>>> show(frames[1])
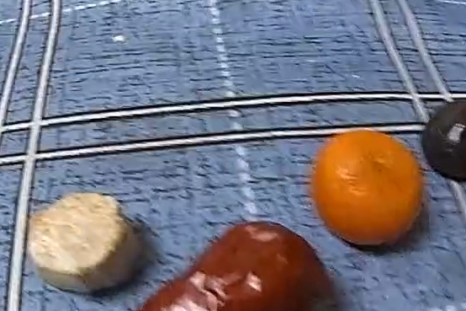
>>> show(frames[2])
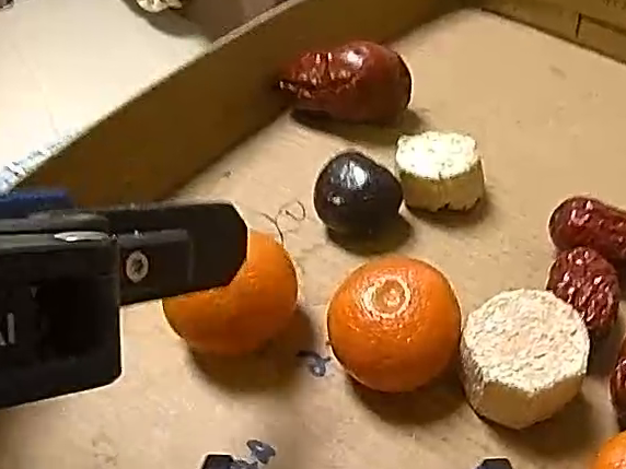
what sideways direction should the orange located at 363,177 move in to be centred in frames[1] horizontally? Left.
